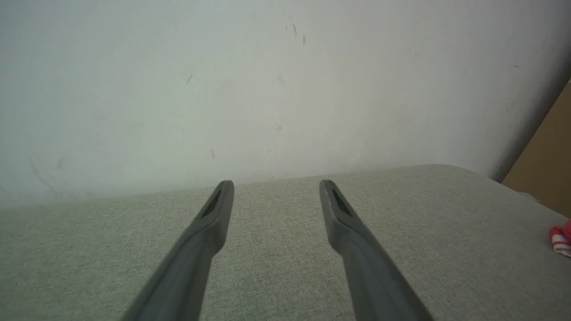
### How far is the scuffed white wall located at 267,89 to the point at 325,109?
12.9 centimetres.

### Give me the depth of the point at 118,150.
34.8 centimetres.

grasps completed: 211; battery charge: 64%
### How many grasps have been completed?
211 grasps have been completed.

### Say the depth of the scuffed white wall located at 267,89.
38.6 centimetres.

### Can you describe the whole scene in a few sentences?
Two dark gripper fingers reach up from the bottom of the view over a plain grey, fabric-like surface. Behind it is a pale wall with scattered scuff marks. At the right are a brown panel and part of a red and white item.

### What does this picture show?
It shows a gripper's two fingers in front of a mostly bare grey surface, with a marked pale wall behind and a red and white item at the right edge.

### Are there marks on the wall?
Yes, the wall has several small marks on it.

